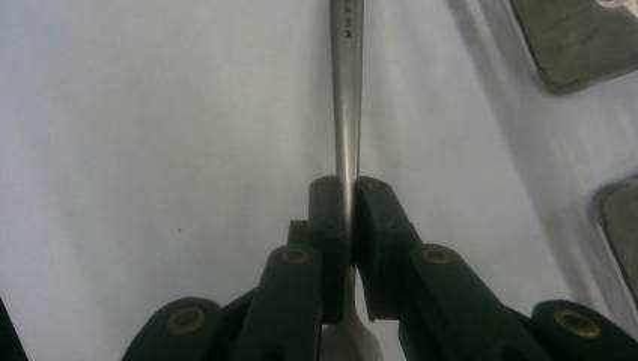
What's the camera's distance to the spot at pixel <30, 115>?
About 5.3 inches.

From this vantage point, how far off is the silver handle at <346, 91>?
About 3.9 inches.

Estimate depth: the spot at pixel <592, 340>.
About 1.9 inches.

